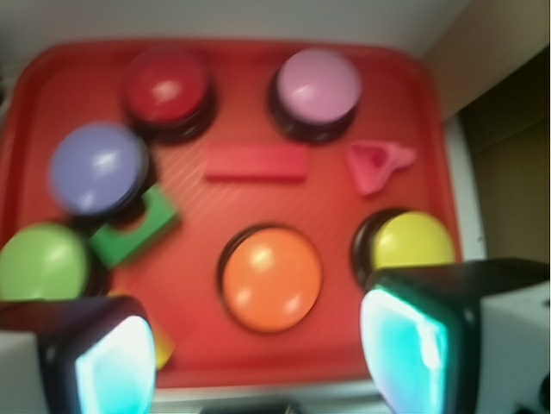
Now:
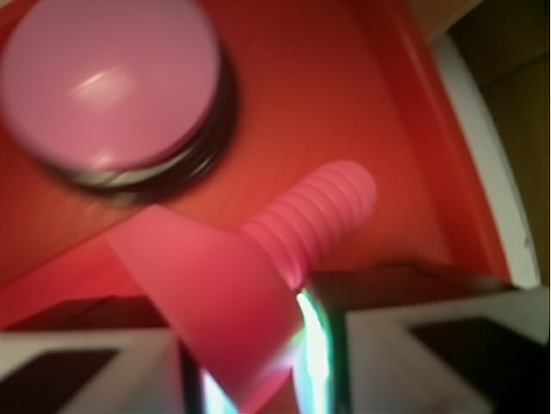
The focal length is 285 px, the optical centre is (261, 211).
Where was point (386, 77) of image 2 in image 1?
[418, 130]
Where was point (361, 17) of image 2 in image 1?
[413, 102]
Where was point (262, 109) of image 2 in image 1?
[359, 126]
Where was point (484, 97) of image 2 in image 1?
[470, 156]
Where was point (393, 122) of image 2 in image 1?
[416, 151]
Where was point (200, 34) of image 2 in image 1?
[351, 89]
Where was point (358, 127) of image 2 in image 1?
[399, 147]
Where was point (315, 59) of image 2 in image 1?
[387, 113]
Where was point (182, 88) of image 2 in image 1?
[340, 105]
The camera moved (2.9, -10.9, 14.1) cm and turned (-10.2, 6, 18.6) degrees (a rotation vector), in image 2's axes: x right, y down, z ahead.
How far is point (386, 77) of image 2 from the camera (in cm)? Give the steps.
Same point in image 1: (418, 130)
Lens distortion: small
Corrected for the turn = (418, 130) rotated by (10.2, -6, -18.6) degrees = (350, 33)
Shift in y = 33 - 77 = -44 px
Pixels from centre = 33 - 211 = -178 px
Depth = (focal length × move down - pixels from centre × move ahead) / shift = (285 × (-10.9) - (-178) × 14.1) / (-44) = (-3106.5 - (-2509.8)) / (-44) = -596.7 / (-44) = 13.6 cm
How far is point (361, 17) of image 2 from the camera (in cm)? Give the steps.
Same point in image 1: (413, 102)
Lens distortion: too large to triangulate
Depth by eye ≈ 13.0 cm
